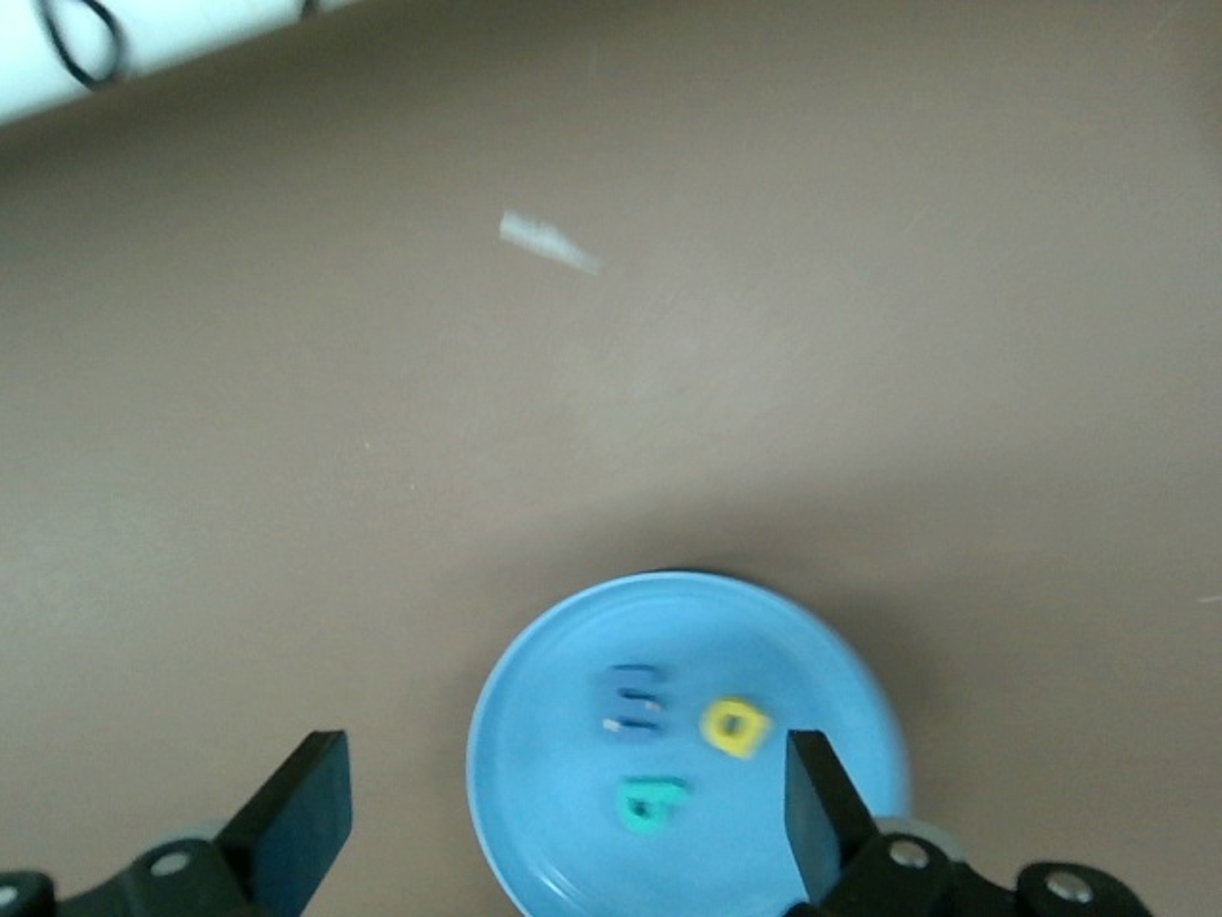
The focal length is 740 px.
Edge to edge, the yellow letter at (734, 726) spans 3.0 centimeters.
The camera is separated from the yellow letter at (734, 726) by 34.9 centimeters.
The distance from the camera to the teal letter at (648, 805) is 35.4 centimeters.
